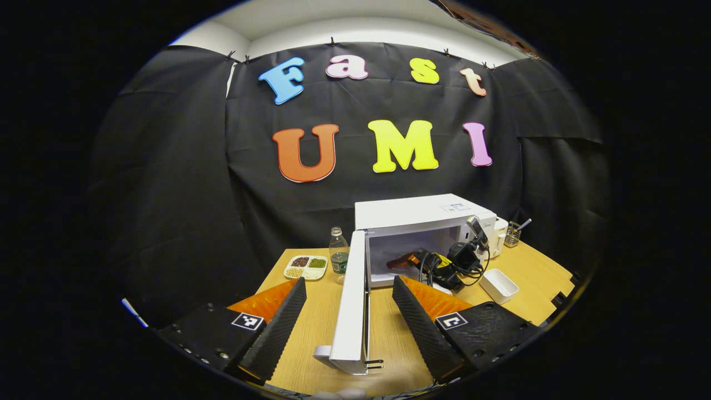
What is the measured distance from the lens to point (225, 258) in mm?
605

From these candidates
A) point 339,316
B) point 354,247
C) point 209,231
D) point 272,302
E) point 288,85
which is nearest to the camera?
point 272,302

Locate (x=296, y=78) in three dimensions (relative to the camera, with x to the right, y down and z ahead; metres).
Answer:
(-0.287, -0.706, 0.641)

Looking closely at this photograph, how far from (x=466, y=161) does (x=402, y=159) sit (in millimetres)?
371

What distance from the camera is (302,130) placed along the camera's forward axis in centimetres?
71.3

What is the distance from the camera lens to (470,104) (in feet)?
2.385

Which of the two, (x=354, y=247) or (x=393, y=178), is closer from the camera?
(x=354, y=247)

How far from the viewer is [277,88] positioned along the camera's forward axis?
0.641 meters

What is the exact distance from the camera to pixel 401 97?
0.727 metres

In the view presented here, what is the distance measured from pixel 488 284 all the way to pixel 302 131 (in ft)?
3.121

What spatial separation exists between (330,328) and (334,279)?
0.712ft

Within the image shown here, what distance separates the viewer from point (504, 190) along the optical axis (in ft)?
2.620

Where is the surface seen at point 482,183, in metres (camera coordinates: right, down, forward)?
(0.736, -0.128, 0.818)

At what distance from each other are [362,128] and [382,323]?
82.7 cm

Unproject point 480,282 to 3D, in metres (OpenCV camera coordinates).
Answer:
(0.383, 0.274, 0.384)

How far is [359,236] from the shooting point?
360 mm

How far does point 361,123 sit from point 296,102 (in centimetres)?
33.2

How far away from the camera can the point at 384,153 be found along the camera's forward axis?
2.539 ft

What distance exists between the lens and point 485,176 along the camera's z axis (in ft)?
2.641

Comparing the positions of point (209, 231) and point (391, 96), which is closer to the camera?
point (209, 231)

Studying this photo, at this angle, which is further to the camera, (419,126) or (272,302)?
(419,126)

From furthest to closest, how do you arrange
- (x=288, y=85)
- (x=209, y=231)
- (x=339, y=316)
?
(x=288, y=85) > (x=209, y=231) > (x=339, y=316)

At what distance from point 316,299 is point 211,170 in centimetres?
70.0
